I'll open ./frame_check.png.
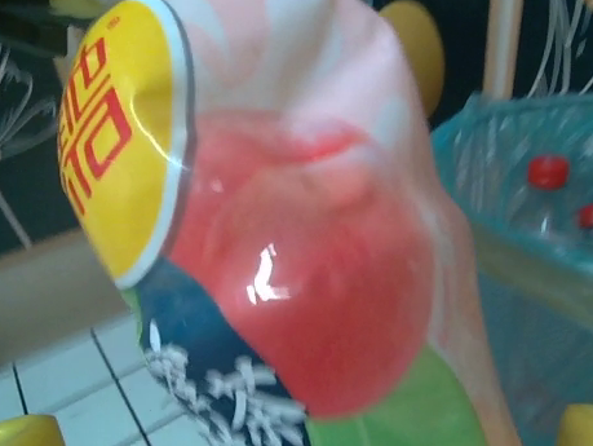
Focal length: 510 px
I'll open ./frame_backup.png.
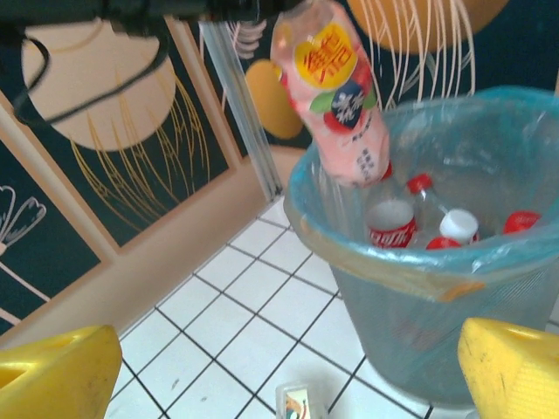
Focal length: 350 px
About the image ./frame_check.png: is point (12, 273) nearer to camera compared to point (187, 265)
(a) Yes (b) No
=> b
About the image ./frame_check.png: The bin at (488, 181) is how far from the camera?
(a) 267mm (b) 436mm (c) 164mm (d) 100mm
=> b
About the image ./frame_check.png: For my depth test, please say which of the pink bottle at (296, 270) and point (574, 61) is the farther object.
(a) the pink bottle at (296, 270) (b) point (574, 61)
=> b
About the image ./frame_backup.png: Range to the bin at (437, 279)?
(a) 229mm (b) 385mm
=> a
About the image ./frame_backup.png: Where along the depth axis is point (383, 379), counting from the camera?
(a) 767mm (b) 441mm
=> b
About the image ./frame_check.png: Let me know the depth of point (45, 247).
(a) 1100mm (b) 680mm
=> b
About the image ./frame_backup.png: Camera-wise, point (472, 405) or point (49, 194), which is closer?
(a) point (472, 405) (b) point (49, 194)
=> a
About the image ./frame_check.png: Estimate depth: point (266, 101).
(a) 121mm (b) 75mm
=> b
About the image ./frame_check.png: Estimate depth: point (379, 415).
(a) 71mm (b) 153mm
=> a
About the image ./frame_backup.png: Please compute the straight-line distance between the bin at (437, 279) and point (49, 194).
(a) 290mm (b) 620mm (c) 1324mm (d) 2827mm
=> b
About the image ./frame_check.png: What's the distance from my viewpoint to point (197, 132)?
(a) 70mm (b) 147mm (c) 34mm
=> a
